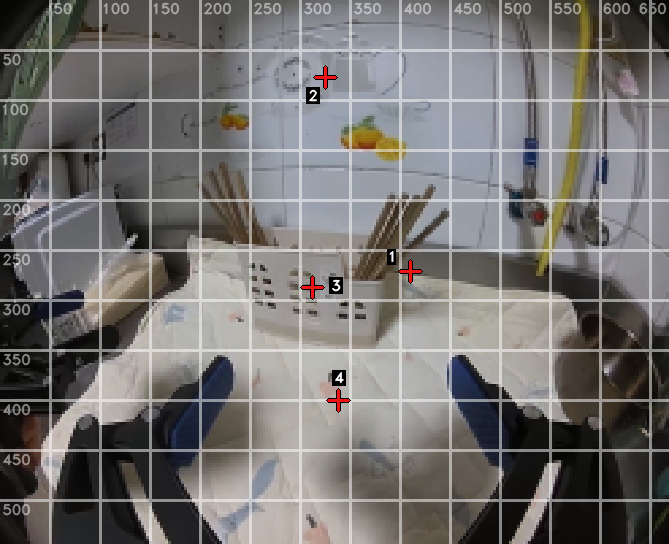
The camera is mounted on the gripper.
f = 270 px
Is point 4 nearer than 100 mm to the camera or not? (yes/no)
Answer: no
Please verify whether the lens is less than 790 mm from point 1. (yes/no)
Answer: yes
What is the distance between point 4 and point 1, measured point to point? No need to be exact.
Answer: 229 mm
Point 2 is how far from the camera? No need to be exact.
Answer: 331 mm
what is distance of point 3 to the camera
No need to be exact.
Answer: 326 mm
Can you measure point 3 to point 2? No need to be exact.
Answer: 320 mm
